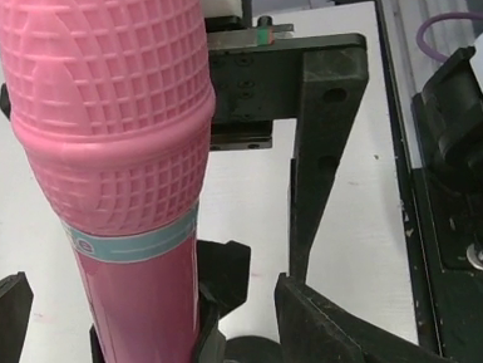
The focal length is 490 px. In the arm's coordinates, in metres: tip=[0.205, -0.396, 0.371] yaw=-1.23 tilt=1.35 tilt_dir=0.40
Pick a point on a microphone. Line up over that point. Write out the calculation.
Microphone: pixel (98, 14)
Where the gripper would land: (151, 290)
Gap right in the image ≈ 0.014 m, ignoring height (the point only appears left of the landing spot because of the viewpoint)
Gap up in the image ≈ 0.026 m
Image right, in the arm's axes = (cos(yaw), sin(yaw)) = (cos(-1.23), sin(-1.23)) = (0.334, -0.942)
Image up, in the arm's axes = (-sin(yaw), cos(yaw)) = (0.942, 0.334)
Move = gap right × image right + gap up × image up = 0.014 × (0.334, -0.942) + 0.026 × (0.942, 0.334) = (0.029, -0.005) m
Goal = tip + move = (0.205, -0.396) + (0.029, -0.005) = (0.234, -0.401) m
Distance to move = √(0.029² + (-0.005)²) = 0.029 m
Lined up already (within 0.02 m)? 0.029 ≥ 0.02, so no
